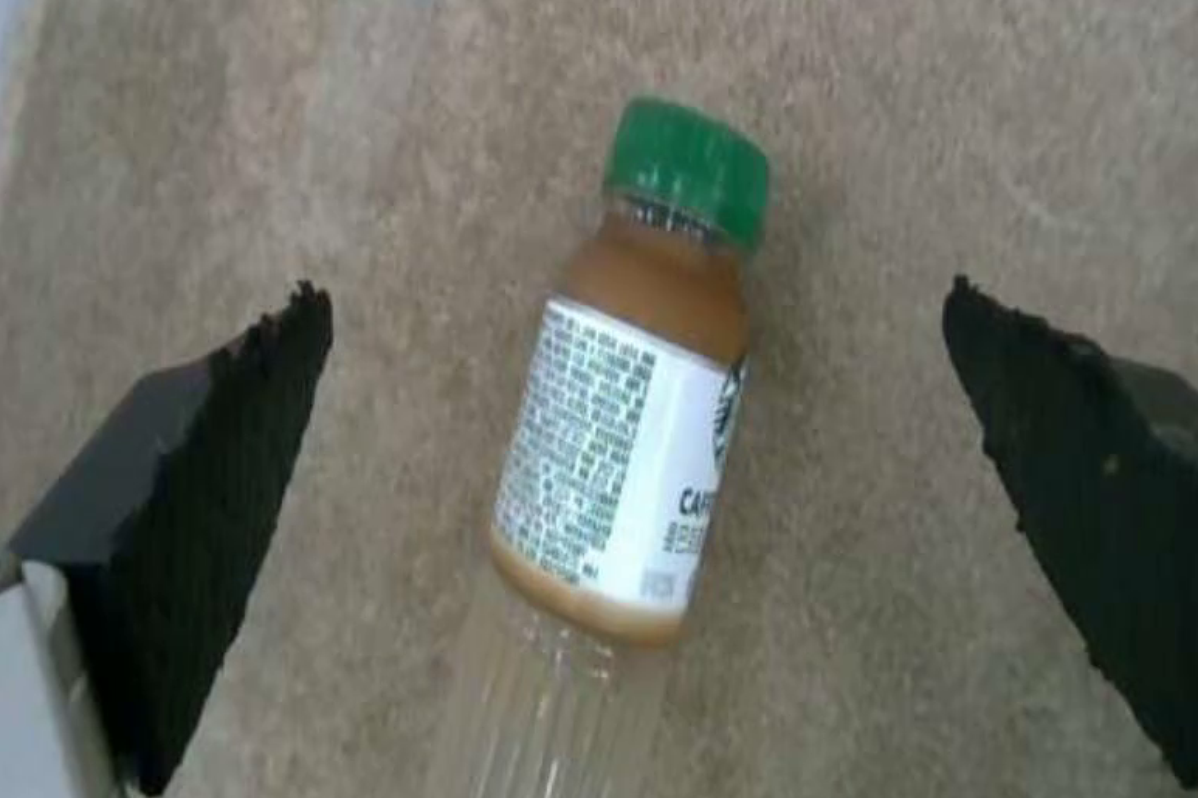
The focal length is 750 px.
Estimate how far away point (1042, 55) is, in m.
0.17
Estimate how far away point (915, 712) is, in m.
0.17
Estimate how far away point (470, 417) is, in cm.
23.8
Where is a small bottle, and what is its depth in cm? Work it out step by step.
Pixel: (623, 431)
Edge pixels: (512, 441), (715, 495)
Apparent size = √((715 - 512)² + (495 - 441)²) = 210 px
Real size ≈ 4.8 cm
Depth = focal length · real size / apparent size = 750 · 4.8 / 210 = 17.1 cm
